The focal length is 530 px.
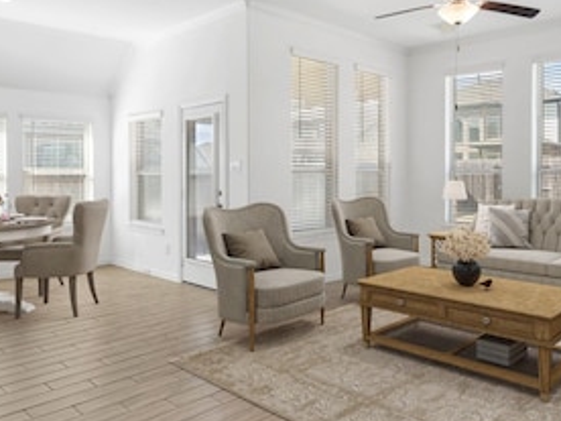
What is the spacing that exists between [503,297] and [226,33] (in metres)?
3.79

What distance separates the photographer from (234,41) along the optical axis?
17.9ft

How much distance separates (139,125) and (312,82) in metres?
2.48

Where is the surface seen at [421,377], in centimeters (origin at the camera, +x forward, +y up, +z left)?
(344, -104, -91)

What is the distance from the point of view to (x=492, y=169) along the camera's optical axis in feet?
21.2

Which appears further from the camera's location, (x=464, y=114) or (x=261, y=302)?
(x=464, y=114)

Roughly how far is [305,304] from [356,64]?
345 cm

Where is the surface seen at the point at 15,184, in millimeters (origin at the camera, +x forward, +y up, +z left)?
(7005, 370, 3343)

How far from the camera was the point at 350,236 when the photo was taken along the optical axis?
5.57m

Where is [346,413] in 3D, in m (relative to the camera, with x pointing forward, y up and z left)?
(3.01, -1.10, -0.37)

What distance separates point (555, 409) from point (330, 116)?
13.6 ft

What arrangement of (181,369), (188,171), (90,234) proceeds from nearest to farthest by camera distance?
1. (181,369)
2. (90,234)
3. (188,171)

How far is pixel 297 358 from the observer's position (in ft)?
12.6

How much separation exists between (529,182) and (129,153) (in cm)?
511

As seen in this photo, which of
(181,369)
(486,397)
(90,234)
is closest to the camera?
(486,397)

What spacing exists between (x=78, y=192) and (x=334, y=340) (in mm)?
4783

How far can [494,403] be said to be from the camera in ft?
10.00

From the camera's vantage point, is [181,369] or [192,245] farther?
[192,245]

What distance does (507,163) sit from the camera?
246 inches

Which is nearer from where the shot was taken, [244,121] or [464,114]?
[244,121]

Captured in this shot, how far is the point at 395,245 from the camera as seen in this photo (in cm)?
587

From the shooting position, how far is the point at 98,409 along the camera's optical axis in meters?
3.18

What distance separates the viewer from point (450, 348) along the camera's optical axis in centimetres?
373
